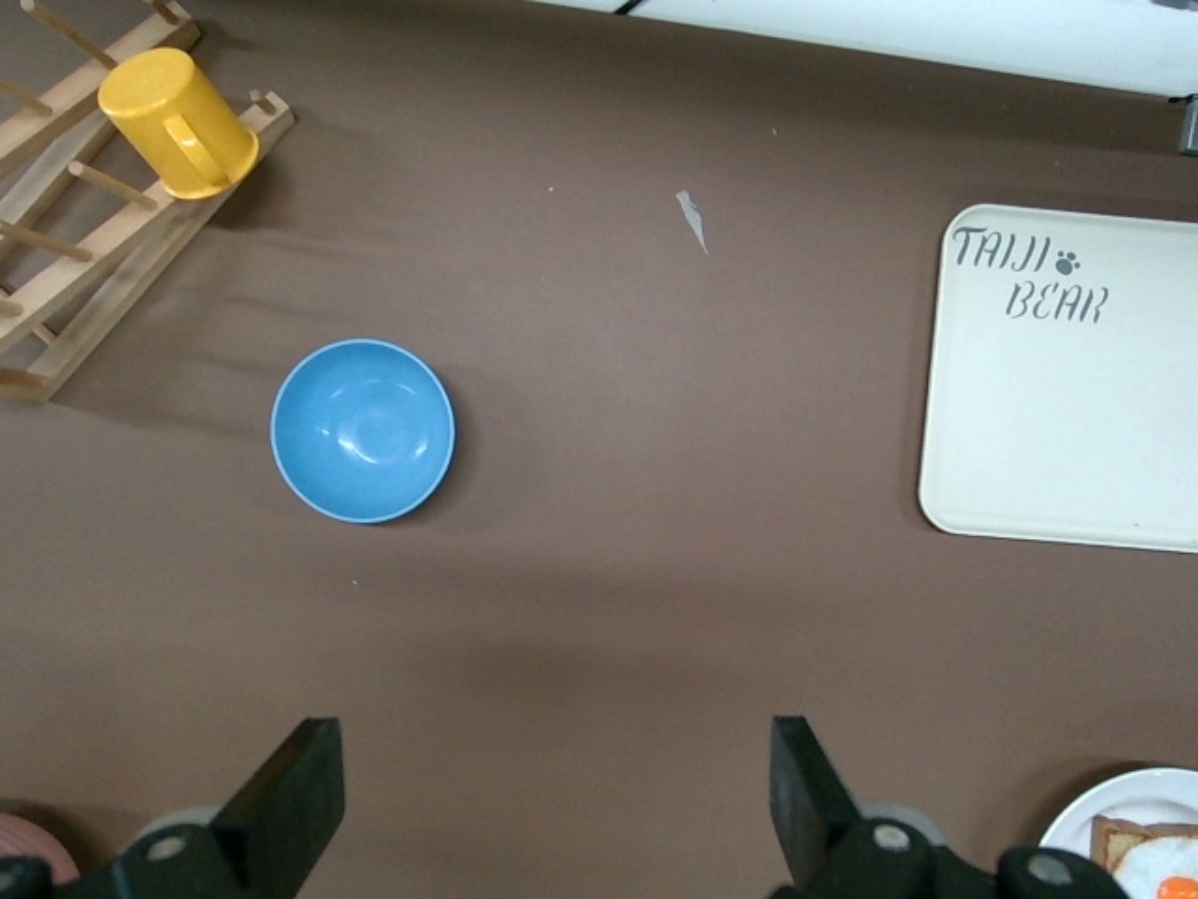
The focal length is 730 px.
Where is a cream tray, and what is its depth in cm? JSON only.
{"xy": [1067, 375], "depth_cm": 58.4}
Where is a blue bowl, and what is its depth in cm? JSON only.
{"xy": [364, 431], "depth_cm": 56.7}
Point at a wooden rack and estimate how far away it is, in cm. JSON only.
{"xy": [75, 280], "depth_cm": 50.9}
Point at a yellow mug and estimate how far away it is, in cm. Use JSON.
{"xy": [176, 124], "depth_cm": 46.4}
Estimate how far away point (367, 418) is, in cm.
56.6
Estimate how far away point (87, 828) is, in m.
0.586
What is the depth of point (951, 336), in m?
0.583
